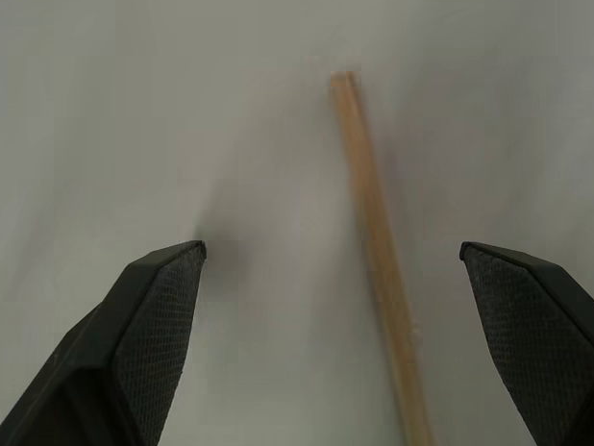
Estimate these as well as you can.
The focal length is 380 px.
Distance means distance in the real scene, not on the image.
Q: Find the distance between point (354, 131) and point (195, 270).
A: 6.5 centimeters
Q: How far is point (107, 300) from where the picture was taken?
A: 6.5 centimeters
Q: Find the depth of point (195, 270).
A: 9.6 centimeters
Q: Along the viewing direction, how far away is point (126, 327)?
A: 6.0 centimeters
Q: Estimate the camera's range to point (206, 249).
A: 11.5 centimeters
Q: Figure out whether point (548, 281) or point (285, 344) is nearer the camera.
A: point (548, 281)
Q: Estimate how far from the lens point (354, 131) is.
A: 12.1 centimeters
